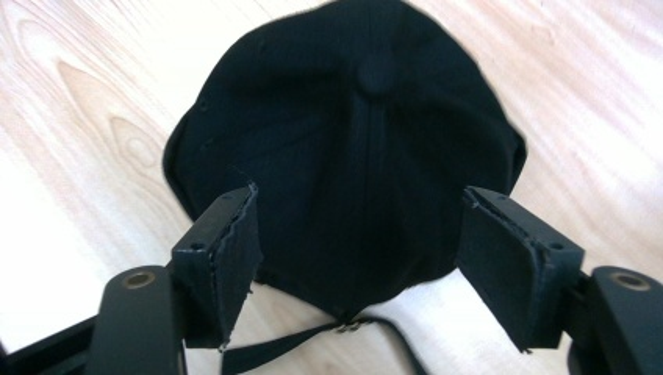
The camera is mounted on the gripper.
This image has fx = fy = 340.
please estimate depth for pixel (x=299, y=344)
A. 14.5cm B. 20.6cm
B
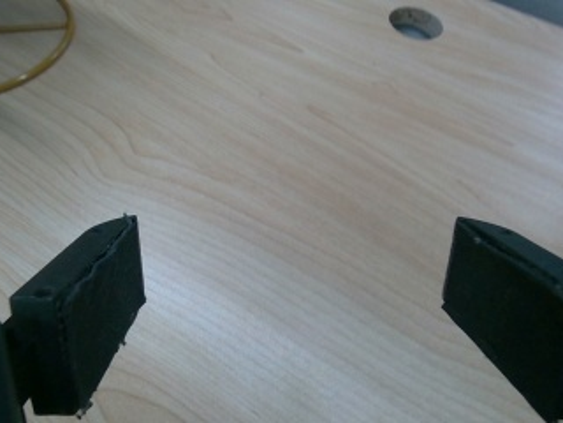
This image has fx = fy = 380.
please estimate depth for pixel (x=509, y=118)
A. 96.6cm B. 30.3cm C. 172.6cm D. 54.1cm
B
